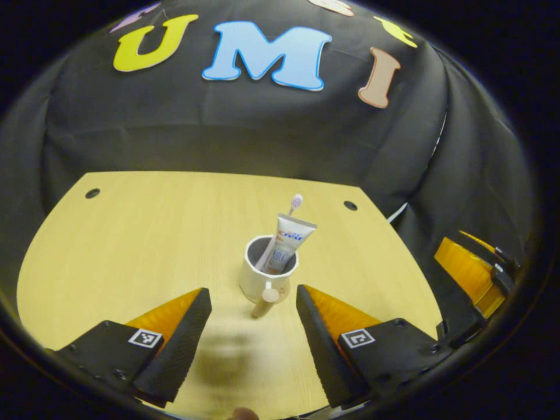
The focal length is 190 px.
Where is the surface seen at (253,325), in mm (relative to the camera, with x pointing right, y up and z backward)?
(-41, -239, -279)

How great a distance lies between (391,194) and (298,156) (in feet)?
1.895

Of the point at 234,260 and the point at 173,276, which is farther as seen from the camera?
the point at 234,260

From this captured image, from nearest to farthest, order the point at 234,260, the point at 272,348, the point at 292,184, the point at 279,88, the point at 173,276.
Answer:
the point at 272,348, the point at 173,276, the point at 234,260, the point at 279,88, the point at 292,184

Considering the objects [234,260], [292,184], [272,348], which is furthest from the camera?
[292,184]

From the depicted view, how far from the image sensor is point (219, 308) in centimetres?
28.7

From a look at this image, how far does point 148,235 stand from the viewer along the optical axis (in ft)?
1.193

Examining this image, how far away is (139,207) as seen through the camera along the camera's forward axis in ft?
1.379

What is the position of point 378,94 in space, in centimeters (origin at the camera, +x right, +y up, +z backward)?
(39.9, 49.8, -51.0)

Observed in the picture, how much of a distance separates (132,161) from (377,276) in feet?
3.084

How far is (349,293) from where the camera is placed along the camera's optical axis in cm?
38.4

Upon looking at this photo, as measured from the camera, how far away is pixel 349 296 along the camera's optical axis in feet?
1.233

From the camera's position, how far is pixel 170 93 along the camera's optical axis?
40.9 centimetres

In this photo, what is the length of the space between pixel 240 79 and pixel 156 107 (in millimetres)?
295

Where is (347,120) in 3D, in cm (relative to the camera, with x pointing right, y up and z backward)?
(26.3, 37.7, -59.4)

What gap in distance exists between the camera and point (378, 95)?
51.4 cm

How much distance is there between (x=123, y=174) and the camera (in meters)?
0.518

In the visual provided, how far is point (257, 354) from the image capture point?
0.230 meters

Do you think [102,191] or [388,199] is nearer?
[102,191]

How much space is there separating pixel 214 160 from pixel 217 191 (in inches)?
5.80

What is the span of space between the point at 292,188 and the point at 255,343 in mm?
571

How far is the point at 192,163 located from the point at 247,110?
28.7cm

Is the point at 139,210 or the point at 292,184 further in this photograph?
the point at 292,184
